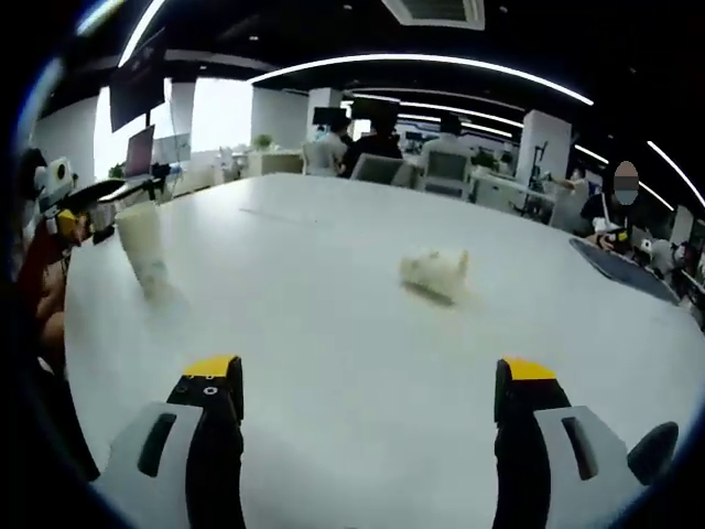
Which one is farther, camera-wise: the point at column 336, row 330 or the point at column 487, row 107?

The point at column 487, row 107

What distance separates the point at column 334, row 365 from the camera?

Approximately 0.207 m

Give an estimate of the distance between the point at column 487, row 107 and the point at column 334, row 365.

Approximately 6.880 m

